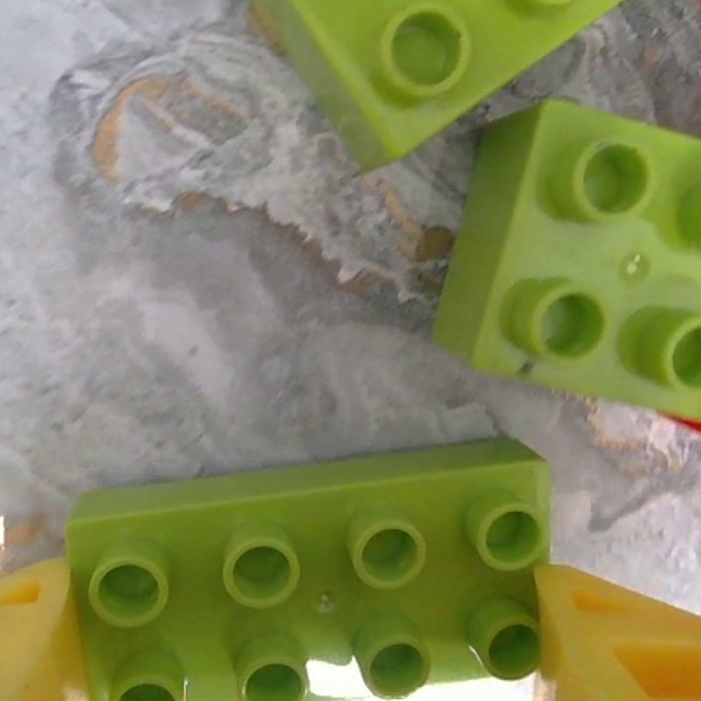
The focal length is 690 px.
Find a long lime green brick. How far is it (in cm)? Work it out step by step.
Location: (263, 594)
Opposite edges: (302, 466), (331, 699)
Span in the image = sqrt((331 - 302)^2 + (699 - 466)^2) = 235 px
Real span ≈ 3.2 cm
Depth = focal length * real span / span in the image = 690 * 3.2 / 235 = 9.4 cm
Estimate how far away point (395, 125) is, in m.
0.07
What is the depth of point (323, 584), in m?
0.09
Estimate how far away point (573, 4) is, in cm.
7.3
